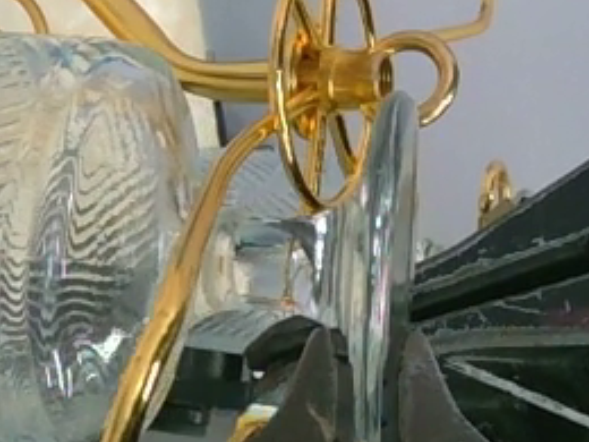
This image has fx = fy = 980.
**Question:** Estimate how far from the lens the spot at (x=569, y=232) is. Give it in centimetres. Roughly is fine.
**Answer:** 19 cm

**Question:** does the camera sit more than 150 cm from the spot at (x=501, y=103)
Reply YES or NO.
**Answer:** NO

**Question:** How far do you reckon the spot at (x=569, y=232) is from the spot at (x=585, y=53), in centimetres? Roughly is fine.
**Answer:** 58 cm

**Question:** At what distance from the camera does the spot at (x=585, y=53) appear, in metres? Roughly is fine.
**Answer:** 0.73 m

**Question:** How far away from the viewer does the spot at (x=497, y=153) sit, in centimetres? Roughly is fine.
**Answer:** 78 cm

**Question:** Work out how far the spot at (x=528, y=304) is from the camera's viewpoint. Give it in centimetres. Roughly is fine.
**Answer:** 18 cm

